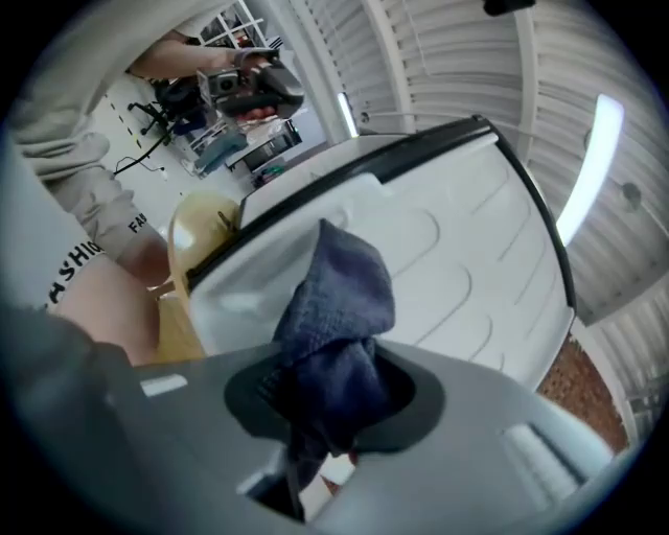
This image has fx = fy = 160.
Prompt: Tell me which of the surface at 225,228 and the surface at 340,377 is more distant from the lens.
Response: Looks like the surface at 225,228.

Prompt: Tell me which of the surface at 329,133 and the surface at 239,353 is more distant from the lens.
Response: Looks like the surface at 329,133.

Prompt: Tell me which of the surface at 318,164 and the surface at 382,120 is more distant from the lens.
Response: Looks like the surface at 382,120.

